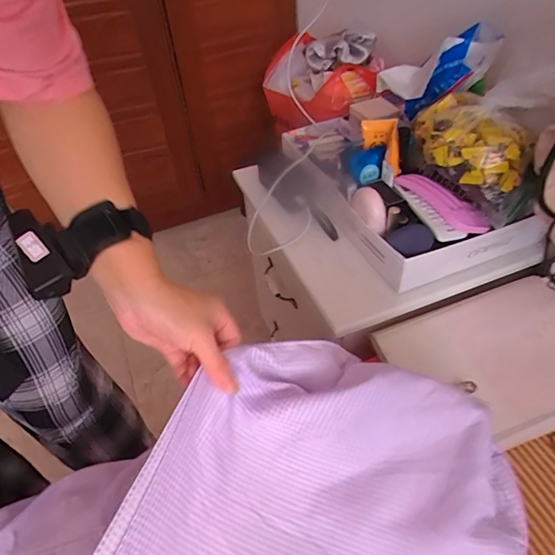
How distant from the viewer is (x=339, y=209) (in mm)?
715

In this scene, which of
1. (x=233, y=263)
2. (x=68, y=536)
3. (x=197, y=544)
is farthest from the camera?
(x=233, y=263)

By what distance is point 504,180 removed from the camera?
0.534m

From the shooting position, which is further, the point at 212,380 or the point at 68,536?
the point at 68,536

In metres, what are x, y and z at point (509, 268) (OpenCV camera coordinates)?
(0.336, -0.014, 0.616)

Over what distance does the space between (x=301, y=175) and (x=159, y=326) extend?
53.0cm

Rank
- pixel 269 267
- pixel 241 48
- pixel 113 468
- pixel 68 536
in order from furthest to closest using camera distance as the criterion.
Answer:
pixel 241 48, pixel 269 267, pixel 113 468, pixel 68 536

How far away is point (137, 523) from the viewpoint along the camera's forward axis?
301mm

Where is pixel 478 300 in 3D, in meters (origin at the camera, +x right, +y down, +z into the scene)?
(0.294, 0.034, 0.622)

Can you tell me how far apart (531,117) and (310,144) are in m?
0.401

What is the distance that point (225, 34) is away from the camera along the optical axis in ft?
4.041

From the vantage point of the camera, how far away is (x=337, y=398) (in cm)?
37.3

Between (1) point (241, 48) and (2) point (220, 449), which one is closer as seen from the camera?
(2) point (220, 449)

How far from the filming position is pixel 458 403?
1.257 ft

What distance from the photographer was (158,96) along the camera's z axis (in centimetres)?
120.2

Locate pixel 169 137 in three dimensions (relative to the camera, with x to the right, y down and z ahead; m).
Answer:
(-0.318, -0.414, 1.253)

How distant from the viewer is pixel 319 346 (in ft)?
1.386

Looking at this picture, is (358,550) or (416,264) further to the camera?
(416,264)

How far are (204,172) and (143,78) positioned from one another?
34.0 centimetres

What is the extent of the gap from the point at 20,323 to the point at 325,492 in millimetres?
366

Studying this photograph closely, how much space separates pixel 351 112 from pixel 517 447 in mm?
631

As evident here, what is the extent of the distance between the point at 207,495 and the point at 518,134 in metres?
0.552

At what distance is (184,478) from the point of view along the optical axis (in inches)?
13.48
